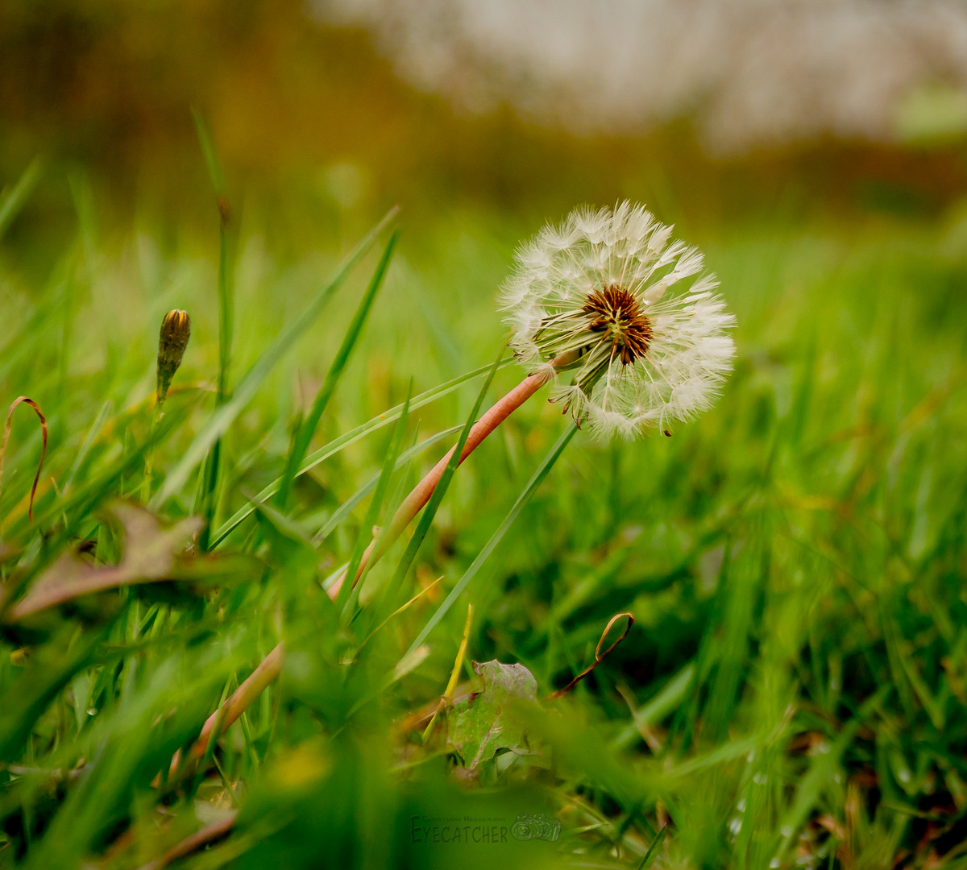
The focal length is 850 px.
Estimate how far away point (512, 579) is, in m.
0.236
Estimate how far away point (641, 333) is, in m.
0.165
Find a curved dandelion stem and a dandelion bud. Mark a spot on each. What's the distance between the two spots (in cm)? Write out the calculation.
Curved dandelion stem: pixel (372, 551), depth ≈ 15.0 cm
Dandelion bud: pixel (171, 348), depth ≈ 16.1 cm
Gap across the image ≈ 5.4 cm
Depth gap = 16.1 - 15.0 = 1.1 cm
Total distance = √(gap across the image² + depth gap²) = √(5.4² + 1.1²) = 5.5 cm
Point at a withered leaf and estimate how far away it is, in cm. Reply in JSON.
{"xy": [132, 565], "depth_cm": 13.2}
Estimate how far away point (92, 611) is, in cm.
13.5
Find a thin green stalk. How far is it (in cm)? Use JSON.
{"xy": [334, 375], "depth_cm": 16.1}
